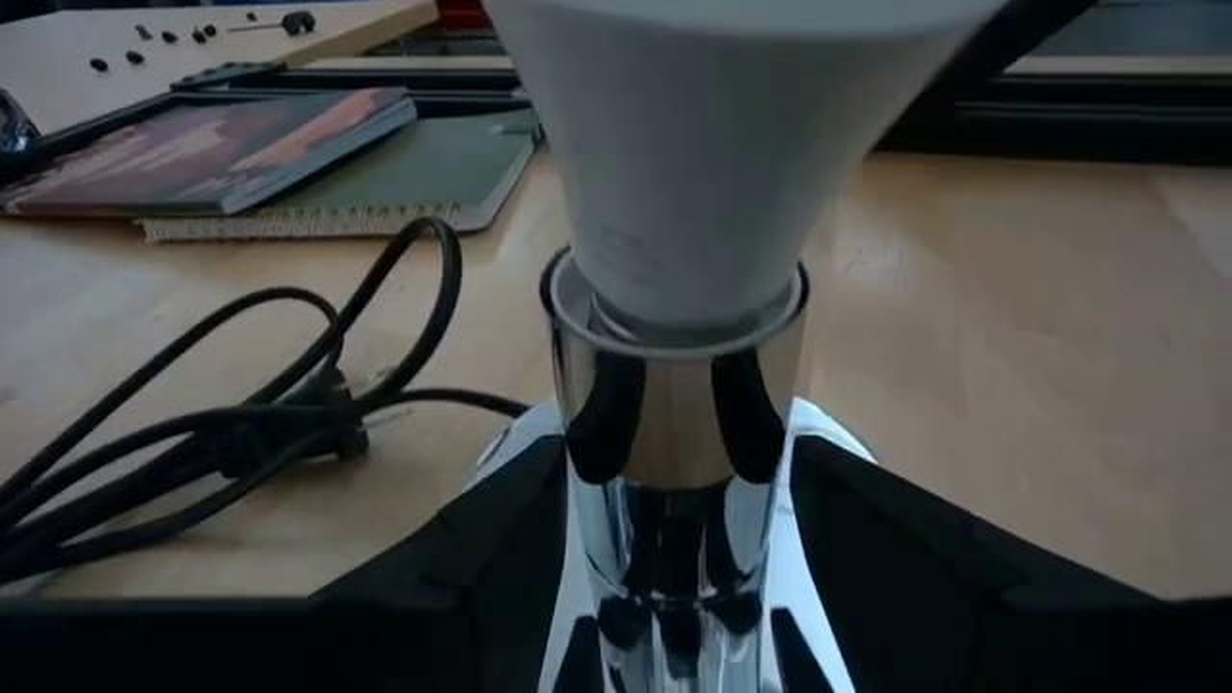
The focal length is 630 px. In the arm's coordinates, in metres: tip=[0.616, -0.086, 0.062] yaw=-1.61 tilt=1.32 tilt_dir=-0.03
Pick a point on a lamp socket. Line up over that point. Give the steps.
Lamp socket: pixel (674, 443)
Spot straight below the gripper: (674, 610)
Offset right in the image ≈ -0.002 m
Offset up in the image ≈ -0.019 m (measured parallel to the ground, though from here the point appears above the landing spot)
Image right, in the arm's axes = (cos(yaw), sin(yaw)) = (cos(-1.61), sin(-1.61)) = (-0.039, -0.999)
Image up, in the arm's axes = (-sin(yaw), cos(yaw)) = (0.999, -0.039)
Move = offset right · image right + offset up · image up = -0.002 · (-0.039, -0.999) + (-0.019) · (0.999, -0.039) = (-0.019, 0.003) m
Goal = tip + move = (0.616, -0.086) + (-0.019, 0.003) = (0.597, -0.083) m
Length of the move = √((-0.019)² + 0.003²) = 0.019 m
Lined up to begin with (within 0.02 m)? 0.019 < 0.02, so yes
